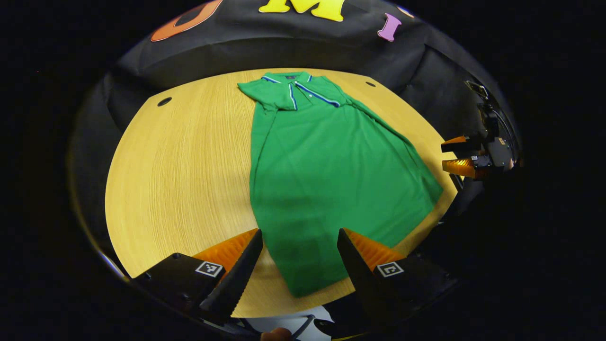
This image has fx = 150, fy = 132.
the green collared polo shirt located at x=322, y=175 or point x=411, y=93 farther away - point x=411, y=93
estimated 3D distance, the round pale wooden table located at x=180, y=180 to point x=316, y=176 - 19.6 centimetres
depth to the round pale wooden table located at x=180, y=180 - 16.4 centimetres
